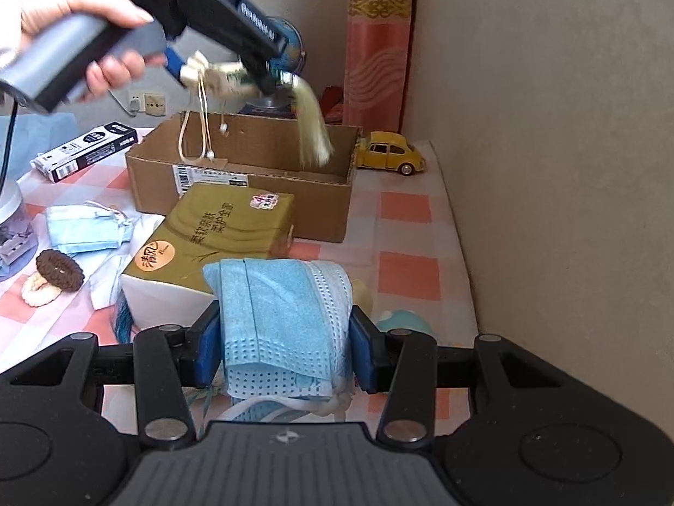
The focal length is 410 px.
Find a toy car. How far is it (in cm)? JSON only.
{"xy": [383, 150], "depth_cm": 49.7}
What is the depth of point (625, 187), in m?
0.137
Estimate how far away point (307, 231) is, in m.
0.380
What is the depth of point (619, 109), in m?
0.140
